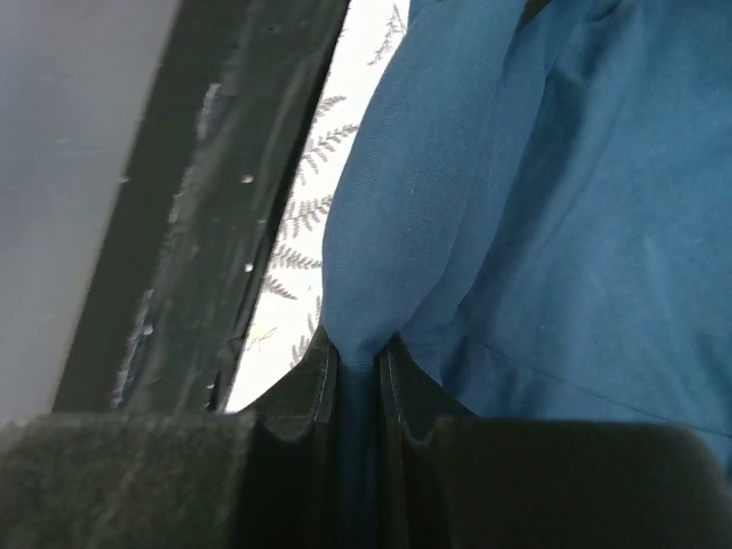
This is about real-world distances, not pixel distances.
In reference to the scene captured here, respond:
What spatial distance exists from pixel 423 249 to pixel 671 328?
114 millimetres

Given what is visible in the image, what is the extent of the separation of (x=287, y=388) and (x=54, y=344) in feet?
0.962

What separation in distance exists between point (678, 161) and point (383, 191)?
127 millimetres

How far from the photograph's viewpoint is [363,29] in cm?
23.8

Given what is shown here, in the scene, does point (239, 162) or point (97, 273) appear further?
point (97, 273)

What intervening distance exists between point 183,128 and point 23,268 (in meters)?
0.169

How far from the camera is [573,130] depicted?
0.175 m

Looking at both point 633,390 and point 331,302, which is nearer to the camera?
point 331,302

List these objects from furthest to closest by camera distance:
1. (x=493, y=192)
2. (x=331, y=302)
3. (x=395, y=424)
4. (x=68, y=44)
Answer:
(x=68, y=44) > (x=493, y=192) > (x=331, y=302) > (x=395, y=424)

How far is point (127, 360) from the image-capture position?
27.9 cm

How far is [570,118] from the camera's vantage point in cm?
17.5

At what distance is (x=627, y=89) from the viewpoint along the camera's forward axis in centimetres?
17.3

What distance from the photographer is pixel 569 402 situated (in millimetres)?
174

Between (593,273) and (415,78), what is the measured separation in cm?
10.8

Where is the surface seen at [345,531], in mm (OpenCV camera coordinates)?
(-5, 59, 105)

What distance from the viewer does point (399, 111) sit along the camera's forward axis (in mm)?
117

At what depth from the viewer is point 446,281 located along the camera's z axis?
0.157 m

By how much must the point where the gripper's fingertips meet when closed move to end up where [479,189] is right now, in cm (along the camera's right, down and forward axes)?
(4.2, -5.1, 1.1)

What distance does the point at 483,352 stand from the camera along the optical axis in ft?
0.596

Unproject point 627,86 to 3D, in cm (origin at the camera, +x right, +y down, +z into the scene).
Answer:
(10.1, -7.5, 17.3)

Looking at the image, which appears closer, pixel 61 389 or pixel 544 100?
pixel 544 100

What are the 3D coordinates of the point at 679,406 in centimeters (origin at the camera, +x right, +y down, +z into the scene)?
(11.4, 4.6, 16.2)

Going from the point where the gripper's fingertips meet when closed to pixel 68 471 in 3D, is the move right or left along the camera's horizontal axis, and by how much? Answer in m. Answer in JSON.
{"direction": "left", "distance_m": 0.020}

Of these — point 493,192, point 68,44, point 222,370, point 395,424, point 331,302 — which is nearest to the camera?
point 395,424

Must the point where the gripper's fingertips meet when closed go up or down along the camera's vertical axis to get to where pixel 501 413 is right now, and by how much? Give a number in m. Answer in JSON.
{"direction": "down", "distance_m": 0.035}

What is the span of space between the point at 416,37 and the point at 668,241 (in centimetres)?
12.3

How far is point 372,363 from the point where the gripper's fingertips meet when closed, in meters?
0.034
